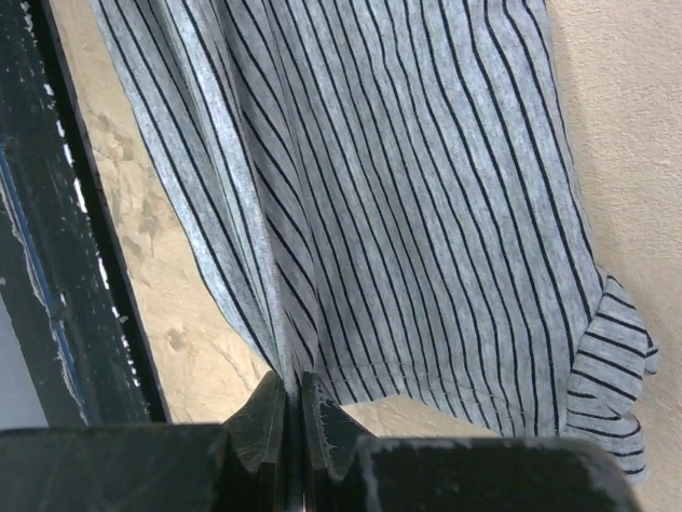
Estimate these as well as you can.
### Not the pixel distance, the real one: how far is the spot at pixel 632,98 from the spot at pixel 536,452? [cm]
13.9 centimetres

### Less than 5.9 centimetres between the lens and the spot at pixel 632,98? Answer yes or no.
no

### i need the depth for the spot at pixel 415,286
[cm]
17.6 centimetres

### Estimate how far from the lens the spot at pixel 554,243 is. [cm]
15.5 centimetres

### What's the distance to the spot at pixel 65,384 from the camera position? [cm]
30.4 centimetres

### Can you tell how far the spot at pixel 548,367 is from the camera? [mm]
166 millimetres

